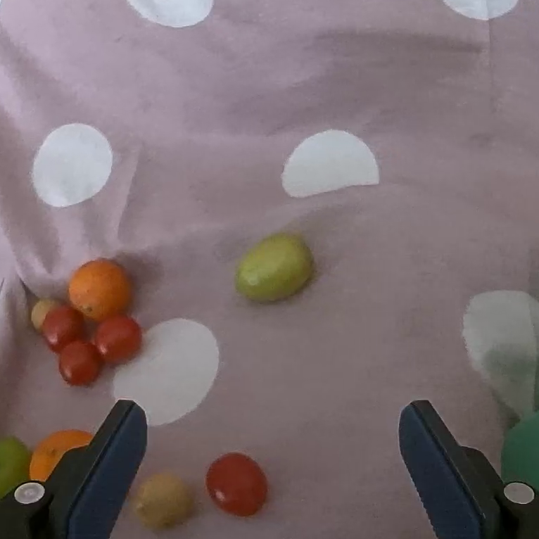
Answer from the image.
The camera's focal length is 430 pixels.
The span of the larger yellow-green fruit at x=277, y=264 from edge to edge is 4 cm.
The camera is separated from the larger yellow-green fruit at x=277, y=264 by 23 cm.
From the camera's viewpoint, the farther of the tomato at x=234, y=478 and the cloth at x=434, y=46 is the cloth.
